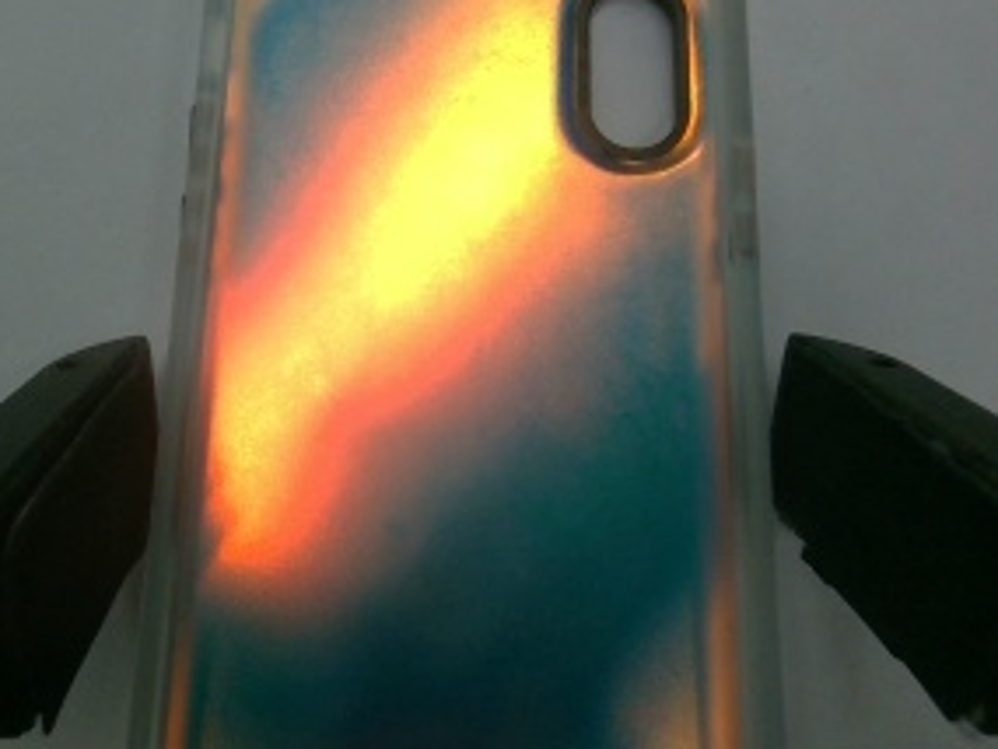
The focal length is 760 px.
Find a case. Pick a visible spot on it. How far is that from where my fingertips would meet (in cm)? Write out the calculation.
Where the fingertips would meet: pixel (454, 380), depth ≈ 11.4 cm
Case: pixel (470, 344), depth ≈ 9.2 cm
Ahead = object depth - fingertip depth = 9.2 - 11.4 = -2.2 cm
Right of the fingertips ≈ 0.0 cm
Down from the fingertips ≈ -0.6 cm
Total distance = sqrt(ahead^2 + right^2 + down^2) = sqrt((-2.2)^2 + 0.0^2 + (-0.6)^2) = 2.3 cm
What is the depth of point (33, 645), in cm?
6.4
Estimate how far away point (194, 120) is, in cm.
11.0
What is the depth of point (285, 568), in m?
0.088
